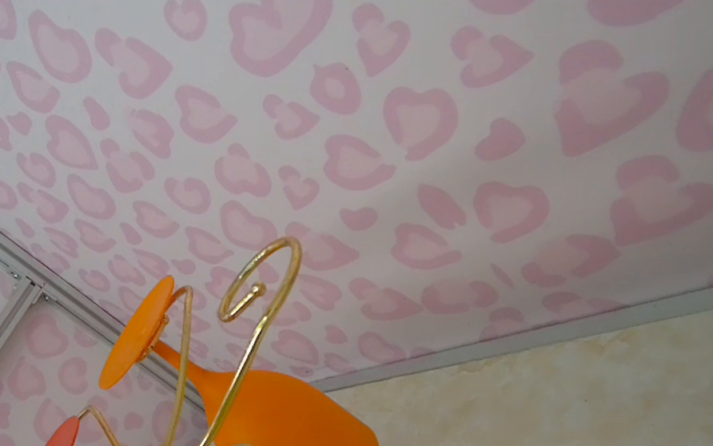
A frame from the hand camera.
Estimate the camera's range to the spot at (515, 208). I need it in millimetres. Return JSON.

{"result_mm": 519}

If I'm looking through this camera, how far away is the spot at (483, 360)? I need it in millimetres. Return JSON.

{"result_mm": 598}

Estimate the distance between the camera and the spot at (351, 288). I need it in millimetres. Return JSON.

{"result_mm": 640}

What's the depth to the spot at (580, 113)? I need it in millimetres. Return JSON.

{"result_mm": 455}

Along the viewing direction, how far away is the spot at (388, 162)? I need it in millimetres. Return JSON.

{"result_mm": 516}

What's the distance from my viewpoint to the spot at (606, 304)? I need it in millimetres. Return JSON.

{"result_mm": 568}

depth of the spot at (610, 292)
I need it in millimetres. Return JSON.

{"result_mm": 558}

